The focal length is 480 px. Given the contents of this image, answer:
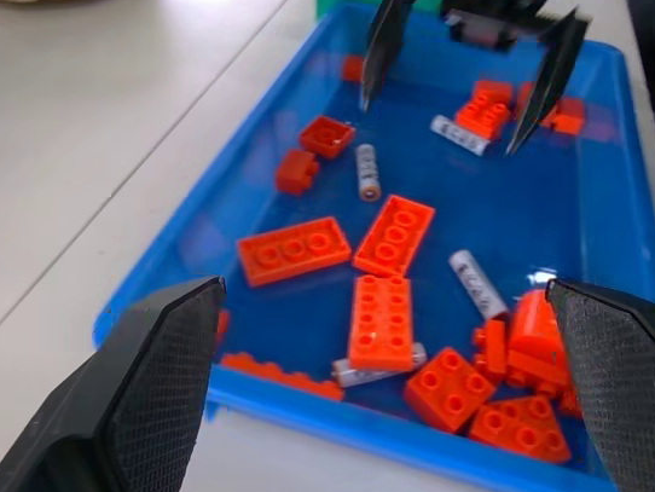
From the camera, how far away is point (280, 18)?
499 millimetres

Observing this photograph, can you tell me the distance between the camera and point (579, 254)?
286 mm

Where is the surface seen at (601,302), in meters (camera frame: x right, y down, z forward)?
(0.048, 0.010, 0.082)

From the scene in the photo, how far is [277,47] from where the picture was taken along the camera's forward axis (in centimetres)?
45.7

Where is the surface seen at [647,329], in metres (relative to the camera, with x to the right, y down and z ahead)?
(0.048, 0.013, 0.070)

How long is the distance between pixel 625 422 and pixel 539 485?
0.10 meters

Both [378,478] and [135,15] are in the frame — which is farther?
[135,15]

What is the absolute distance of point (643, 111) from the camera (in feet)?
1.31

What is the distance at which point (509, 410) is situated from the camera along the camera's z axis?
0.21 m

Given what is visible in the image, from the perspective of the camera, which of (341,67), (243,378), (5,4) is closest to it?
(243,378)

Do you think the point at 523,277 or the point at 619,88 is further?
the point at 619,88

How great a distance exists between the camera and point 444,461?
16.1 cm

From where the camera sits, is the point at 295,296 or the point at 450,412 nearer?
the point at 450,412

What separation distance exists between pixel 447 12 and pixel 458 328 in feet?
0.56

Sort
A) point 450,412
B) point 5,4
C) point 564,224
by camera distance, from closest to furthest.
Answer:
point 450,412
point 564,224
point 5,4

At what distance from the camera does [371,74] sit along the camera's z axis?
0.26 m

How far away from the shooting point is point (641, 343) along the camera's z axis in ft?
0.23

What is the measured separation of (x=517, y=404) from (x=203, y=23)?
45.3 cm

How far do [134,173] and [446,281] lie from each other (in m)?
0.22

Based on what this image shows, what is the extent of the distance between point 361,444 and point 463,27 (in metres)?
0.22

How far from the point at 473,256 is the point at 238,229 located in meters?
0.14

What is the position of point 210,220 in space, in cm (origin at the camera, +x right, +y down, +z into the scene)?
(-6.0, -1.3, 24.7)

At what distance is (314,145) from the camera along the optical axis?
0.33 meters
